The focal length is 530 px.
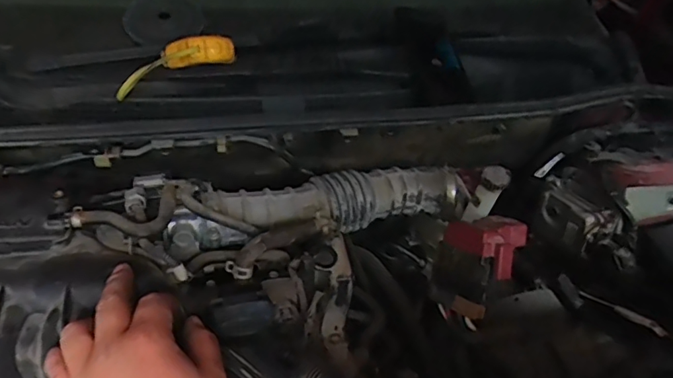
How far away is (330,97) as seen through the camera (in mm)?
643

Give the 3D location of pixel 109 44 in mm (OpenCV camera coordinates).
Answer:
(-275, -175, 637)

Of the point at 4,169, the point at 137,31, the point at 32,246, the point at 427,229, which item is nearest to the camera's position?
the point at 32,246

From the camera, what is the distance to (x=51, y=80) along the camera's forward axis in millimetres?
599

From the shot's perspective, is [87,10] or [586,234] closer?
[87,10]

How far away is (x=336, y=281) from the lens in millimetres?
520

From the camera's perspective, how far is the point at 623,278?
2.489 ft

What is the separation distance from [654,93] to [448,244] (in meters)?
0.46

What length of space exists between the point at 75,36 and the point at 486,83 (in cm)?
52.9

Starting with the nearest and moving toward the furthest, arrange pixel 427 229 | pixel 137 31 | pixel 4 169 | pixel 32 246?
pixel 32 246
pixel 4 169
pixel 137 31
pixel 427 229

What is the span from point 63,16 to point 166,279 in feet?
1.32

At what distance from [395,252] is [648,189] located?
1.269ft

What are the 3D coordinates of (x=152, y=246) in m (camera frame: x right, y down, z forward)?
(-0.177, 0.055, 0.504)

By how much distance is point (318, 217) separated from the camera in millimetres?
599

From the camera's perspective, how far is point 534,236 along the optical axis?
2.994ft

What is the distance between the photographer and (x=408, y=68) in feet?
2.20

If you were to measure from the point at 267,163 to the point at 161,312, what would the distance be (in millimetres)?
364

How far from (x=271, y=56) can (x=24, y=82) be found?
279 mm

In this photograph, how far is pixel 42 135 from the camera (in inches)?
20.20

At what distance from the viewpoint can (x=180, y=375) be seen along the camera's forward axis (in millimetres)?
373

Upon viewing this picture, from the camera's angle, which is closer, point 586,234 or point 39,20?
point 39,20

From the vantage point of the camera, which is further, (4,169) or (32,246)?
(4,169)

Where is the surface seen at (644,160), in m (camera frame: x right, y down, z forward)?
(0.458, -0.043, 0.783)
